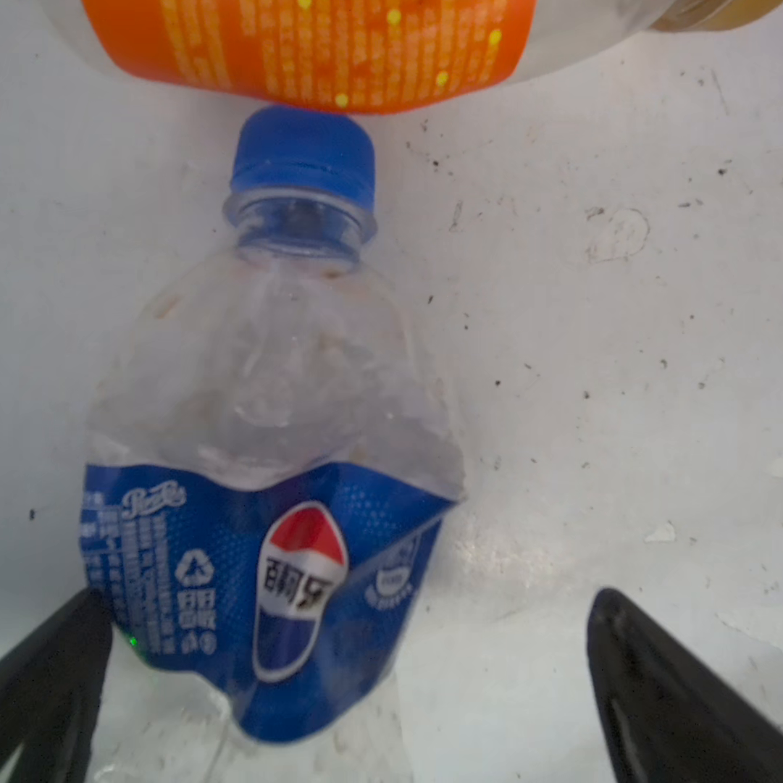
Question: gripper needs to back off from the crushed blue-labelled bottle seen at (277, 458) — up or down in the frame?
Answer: Down

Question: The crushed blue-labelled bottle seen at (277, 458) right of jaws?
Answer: No

